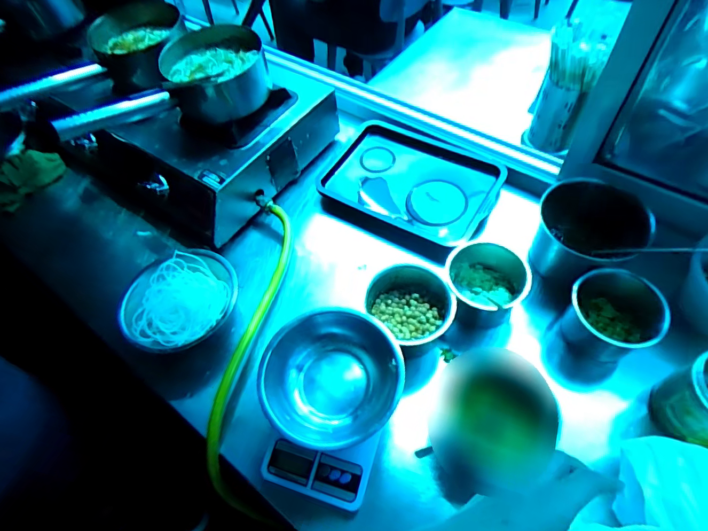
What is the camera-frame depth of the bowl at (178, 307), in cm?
72.5
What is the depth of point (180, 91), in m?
0.74
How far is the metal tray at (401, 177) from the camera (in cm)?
83.4
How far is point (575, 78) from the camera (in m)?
0.82
